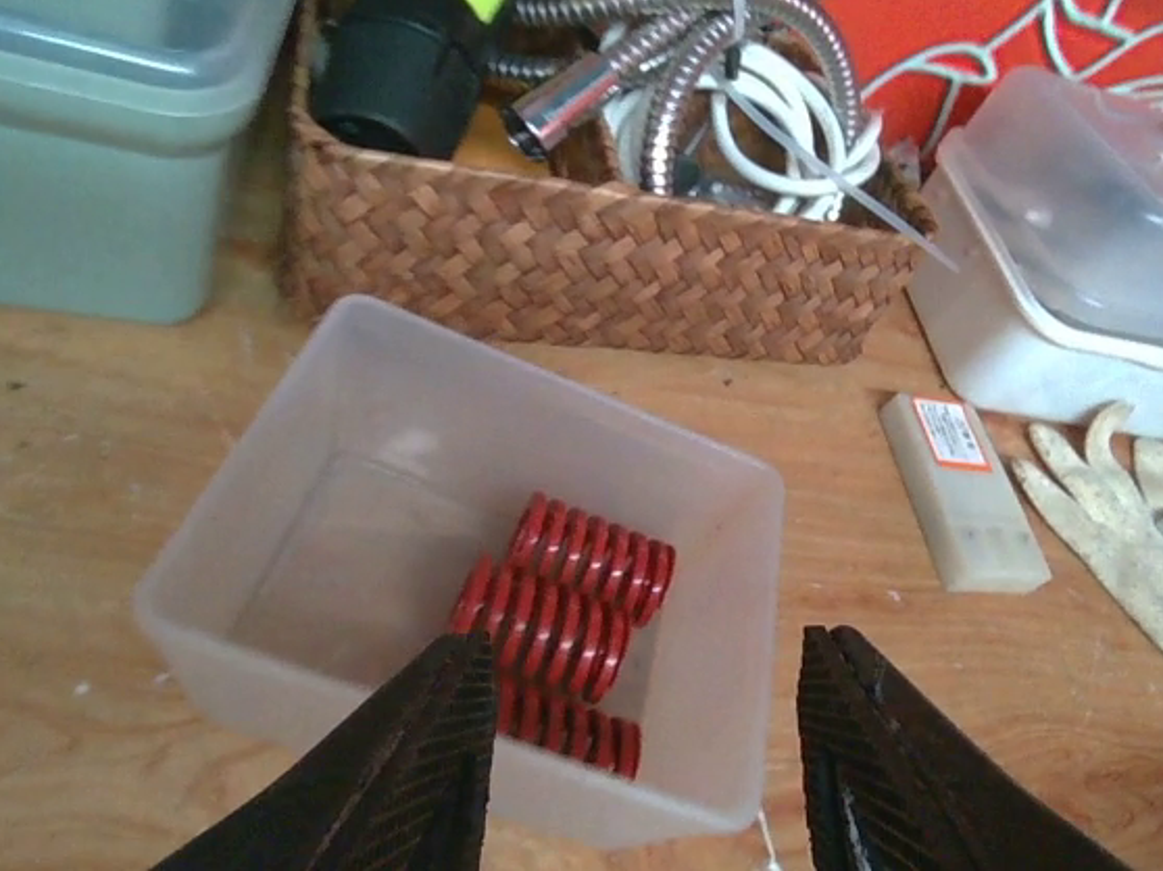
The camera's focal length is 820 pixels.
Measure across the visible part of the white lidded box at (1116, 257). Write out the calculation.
Actual size ≈ 17.0 cm
Endpoints: (1090, 411), (1142, 104)
Size in the image = sqrt((1142 - 1090)^2 + (411 - 104)^2) = 311 px
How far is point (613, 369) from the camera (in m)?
0.360
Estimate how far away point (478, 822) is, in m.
0.085
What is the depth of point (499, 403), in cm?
25.4
